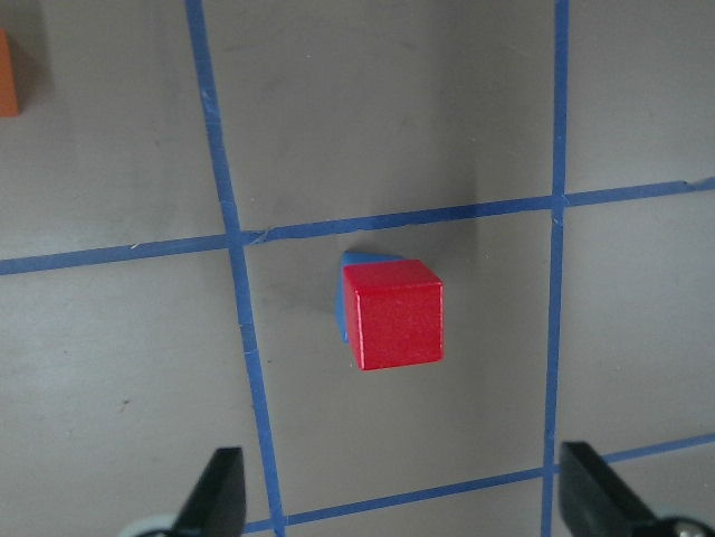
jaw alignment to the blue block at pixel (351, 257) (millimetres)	left: 18; up: 42
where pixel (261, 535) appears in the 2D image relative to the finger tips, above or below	below
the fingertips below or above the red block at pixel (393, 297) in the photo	below
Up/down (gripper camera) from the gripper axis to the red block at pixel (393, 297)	up
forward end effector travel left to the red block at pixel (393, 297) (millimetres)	124
